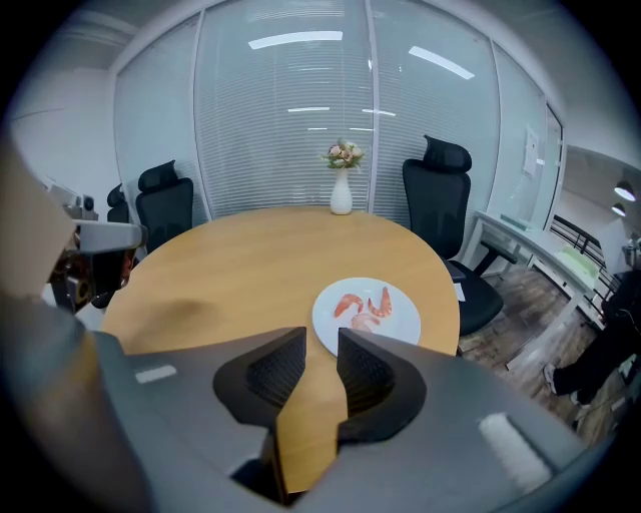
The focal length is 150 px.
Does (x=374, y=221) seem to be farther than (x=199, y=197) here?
No

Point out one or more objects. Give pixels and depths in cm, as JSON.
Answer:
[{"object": "shrimp", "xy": [384, 308], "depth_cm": 21.1}]

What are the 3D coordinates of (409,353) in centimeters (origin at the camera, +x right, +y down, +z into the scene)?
(4.5, 5.2, 6.4)

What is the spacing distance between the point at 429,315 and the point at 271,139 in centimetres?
102.2

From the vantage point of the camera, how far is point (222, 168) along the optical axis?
2.584 ft

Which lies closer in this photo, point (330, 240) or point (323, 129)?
point (330, 240)

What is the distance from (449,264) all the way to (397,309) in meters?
0.416

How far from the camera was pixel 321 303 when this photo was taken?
0.728 feet

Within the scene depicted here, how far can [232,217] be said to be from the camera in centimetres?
71.4

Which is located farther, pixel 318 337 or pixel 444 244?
pixel 444 244

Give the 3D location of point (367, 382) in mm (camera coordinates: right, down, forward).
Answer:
(25, 73, 69)

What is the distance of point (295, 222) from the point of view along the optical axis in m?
0.589

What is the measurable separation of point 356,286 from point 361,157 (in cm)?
55.7

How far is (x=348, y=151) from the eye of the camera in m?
0.524

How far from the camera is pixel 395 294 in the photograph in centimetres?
23.1

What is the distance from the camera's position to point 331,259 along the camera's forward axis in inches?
13.81

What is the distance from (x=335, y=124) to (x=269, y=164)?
437 mm

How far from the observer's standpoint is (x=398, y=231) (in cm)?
49.5
